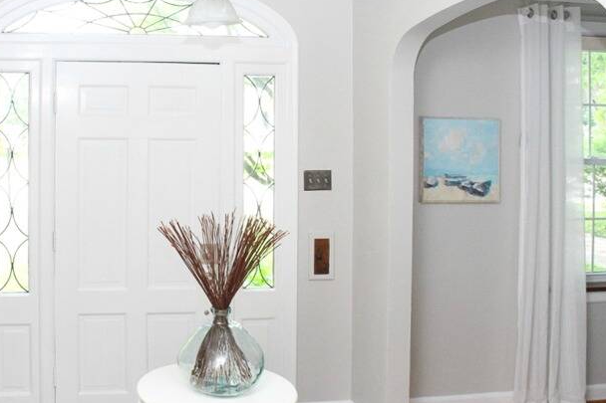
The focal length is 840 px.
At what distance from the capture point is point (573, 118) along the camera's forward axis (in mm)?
4860

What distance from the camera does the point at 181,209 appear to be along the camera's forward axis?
4.58m

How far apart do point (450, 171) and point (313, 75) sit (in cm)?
95

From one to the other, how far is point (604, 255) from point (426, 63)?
1.68 m

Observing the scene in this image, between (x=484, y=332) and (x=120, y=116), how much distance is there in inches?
96.2

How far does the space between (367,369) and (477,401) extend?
858mm

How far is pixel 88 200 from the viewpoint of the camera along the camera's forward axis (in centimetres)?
449

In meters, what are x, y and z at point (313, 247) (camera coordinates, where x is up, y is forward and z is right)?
(-0.26, 4.71, 0.06)

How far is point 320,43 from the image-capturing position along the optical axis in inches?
185

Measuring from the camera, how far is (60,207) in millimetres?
4455

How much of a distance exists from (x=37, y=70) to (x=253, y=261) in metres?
2.01

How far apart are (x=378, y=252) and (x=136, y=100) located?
5.01ft

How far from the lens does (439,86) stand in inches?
190

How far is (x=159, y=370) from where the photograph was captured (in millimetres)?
3387

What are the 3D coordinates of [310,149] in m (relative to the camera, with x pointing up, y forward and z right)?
(0.29, 4.70, 0.04)

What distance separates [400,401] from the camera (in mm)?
4318

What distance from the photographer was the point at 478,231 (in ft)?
16.2

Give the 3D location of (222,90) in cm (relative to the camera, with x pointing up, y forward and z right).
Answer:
(61, 461, -44)
